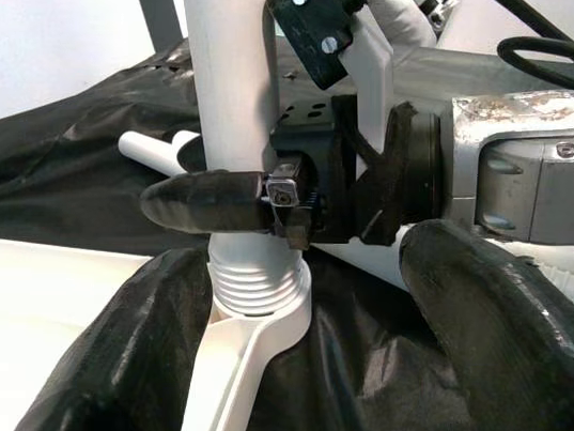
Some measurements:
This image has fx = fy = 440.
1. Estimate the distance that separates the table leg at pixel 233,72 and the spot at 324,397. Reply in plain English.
The spot at 324,397 lies at a distance from the table leg at pixel 233,72 of about 15.8 centimeters.
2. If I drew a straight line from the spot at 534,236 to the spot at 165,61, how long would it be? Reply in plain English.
The distance from the spot at 534,236 to the spot at 165,61 is 50.5 centimeters.
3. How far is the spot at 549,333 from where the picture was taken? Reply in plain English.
Measured from the camera, the spot at 549,333 is 6.1 centimeters away.
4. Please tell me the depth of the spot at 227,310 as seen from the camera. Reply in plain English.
The depth of the spot at 227,310 is 23.7 centimeters.
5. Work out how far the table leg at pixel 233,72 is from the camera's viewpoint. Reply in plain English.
From the lens, the table leg at pixel 233,72 is about 18.0 centimeters away.
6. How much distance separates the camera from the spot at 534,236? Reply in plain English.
By my estimate, the spot at 534,236 is 16.8 centimeters from the camera.
